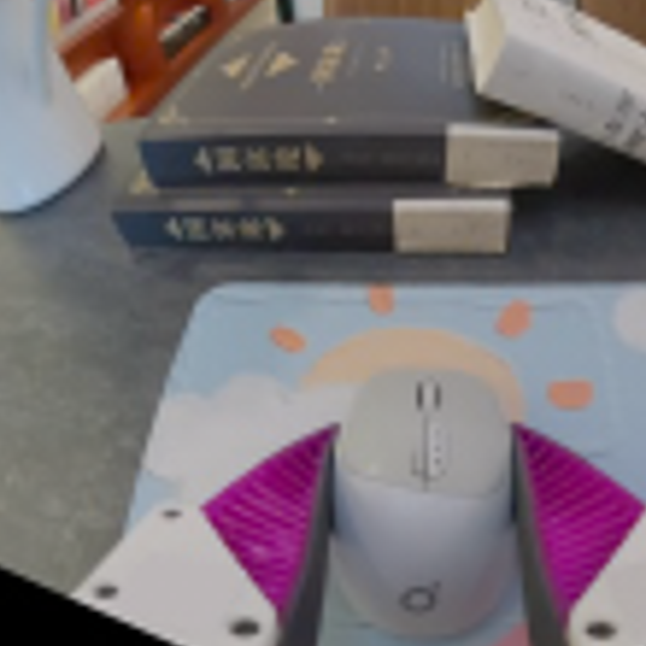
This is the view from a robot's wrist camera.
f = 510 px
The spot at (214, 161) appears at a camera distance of 28 centimeters.
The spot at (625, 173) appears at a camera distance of 29 centimeters.
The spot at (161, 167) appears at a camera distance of 29 centimeters.
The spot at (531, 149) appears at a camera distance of 24 centimeters.
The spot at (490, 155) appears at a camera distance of 24 centimeters.
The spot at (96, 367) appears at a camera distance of 26 centimeters.
